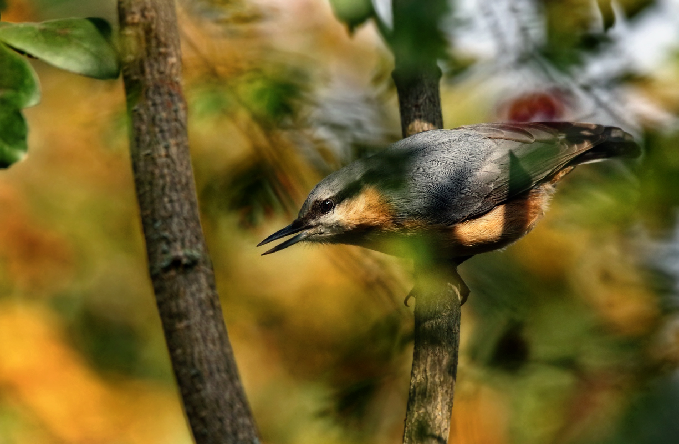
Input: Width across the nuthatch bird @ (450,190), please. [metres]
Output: 0.045 m.
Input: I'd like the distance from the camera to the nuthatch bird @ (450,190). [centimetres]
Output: 34.4 cm.
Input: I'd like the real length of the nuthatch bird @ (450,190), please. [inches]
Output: 5.3 in.
